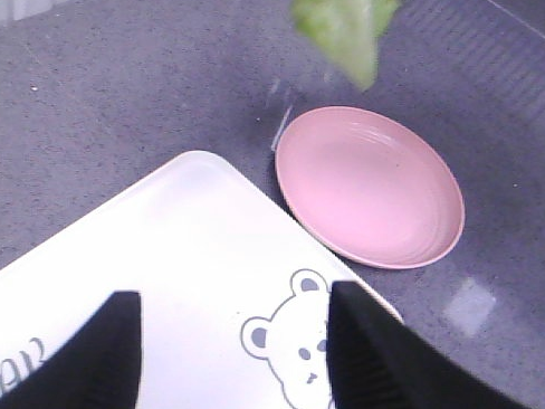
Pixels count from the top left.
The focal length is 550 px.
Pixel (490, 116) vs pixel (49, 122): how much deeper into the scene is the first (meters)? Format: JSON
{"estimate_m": 0.201}

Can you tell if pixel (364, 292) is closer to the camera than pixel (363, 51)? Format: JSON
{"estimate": true}

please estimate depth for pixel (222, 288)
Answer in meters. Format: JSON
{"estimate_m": 0.474}

